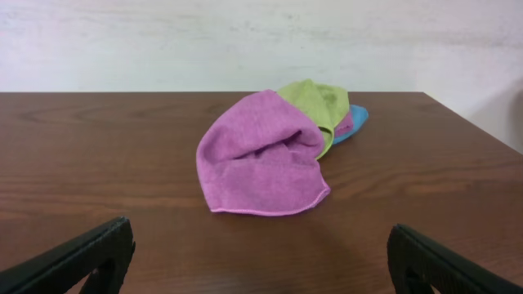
### Determine the physical width of the purple cloth located at 260,146.
(A) 1.1 inches
(B) 6.9 inches
(C) 3.7 inches
(D) 2.0 inches
B

### How far off is the lime-green cloth located at 320,99 from the purple cloth located at 260,146?
(A) 3.1 inches
(B) 6.0 inches
B

